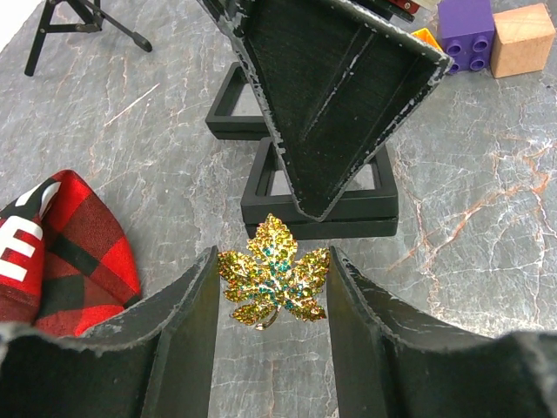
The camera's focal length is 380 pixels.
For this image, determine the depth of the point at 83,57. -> 45.9 centimeters.
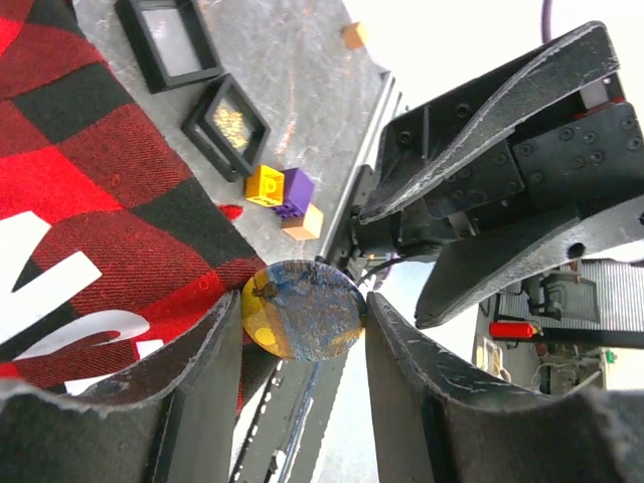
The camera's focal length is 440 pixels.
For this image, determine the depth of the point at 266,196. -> 41.7 centimeters.
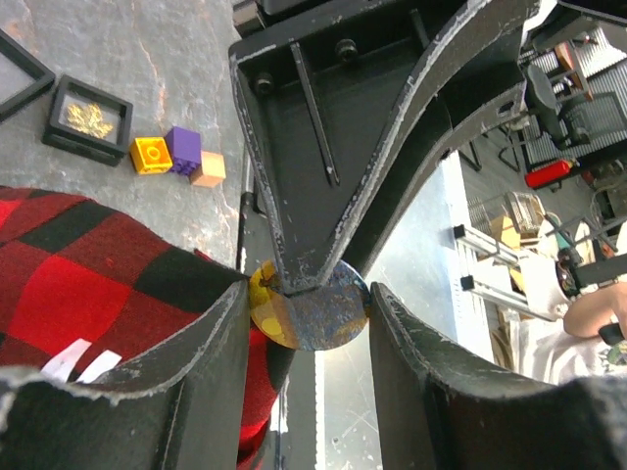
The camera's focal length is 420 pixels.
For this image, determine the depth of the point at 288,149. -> 14.4 centimeters.
